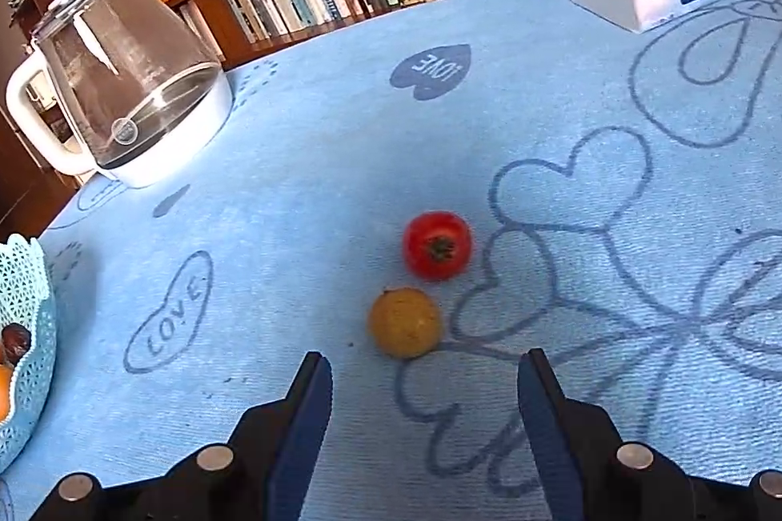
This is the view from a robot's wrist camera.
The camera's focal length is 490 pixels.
In a horizontally flipped copy of this photo, which side of the dark brown fruit at pixel (x=18, y=338) would the red fruit at pixel (x=435, y=241) be on: left or right?
Answer: left
If a person has spotted the dark brown fruit at pixel (x=18, y=338), is looking rightward in the picture the right advice for finding the red fruit at pixel (x=435, y=241)?
Answer: yes
